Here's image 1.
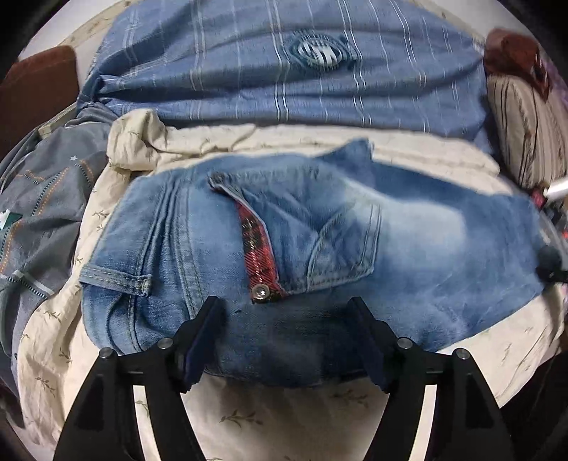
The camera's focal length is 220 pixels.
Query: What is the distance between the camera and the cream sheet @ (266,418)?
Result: 0.099 m
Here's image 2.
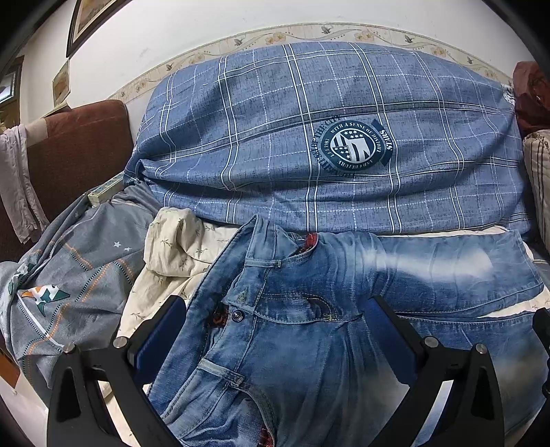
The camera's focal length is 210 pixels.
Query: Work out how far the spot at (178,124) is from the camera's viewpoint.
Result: 0.386 m
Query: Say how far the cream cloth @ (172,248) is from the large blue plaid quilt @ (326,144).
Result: 0.332 m
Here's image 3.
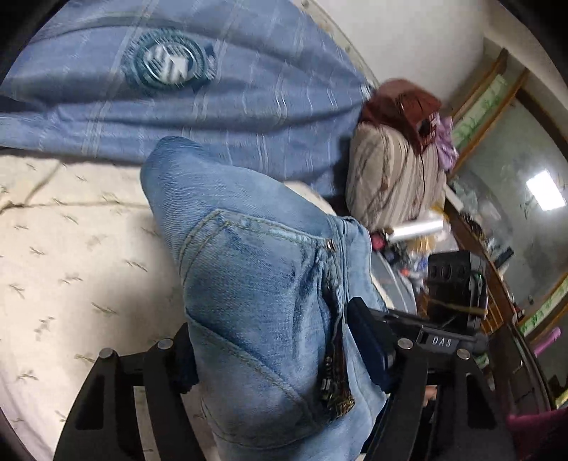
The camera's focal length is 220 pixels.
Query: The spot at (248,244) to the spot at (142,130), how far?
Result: 0.289 m
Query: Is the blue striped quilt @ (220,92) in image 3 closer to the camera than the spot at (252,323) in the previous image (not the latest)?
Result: No
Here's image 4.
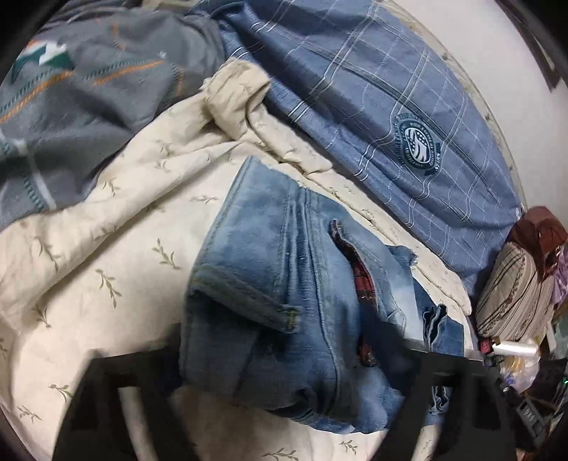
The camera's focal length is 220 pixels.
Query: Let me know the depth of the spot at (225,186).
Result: 0.208 m
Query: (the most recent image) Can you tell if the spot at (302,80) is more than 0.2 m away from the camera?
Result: Yes
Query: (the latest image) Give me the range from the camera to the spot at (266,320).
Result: 0.085 m
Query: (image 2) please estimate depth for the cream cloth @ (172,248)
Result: 0.317 m
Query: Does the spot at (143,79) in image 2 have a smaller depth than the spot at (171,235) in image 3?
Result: No
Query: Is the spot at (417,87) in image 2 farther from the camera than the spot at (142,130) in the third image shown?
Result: Yes
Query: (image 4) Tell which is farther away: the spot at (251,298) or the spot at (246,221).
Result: The spot at (246,221)
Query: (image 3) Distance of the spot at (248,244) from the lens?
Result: 0.088 m
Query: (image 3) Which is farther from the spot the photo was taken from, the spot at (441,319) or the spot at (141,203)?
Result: The spot at (141,203)
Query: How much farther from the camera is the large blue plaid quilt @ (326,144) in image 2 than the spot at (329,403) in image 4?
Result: 0.278 m
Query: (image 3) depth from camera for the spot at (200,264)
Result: 0.081 m
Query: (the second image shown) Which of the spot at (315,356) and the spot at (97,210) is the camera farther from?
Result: The spot at (97,210)
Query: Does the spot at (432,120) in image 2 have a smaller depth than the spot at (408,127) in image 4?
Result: Yes
